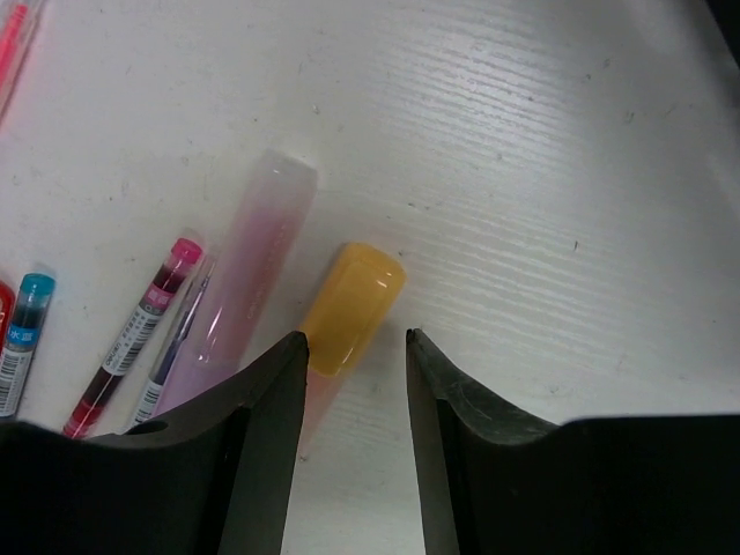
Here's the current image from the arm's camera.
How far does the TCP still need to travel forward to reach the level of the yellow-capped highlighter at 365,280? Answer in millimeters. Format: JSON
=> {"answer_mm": 16}
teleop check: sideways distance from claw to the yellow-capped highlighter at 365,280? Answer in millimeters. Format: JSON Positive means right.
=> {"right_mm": 3}
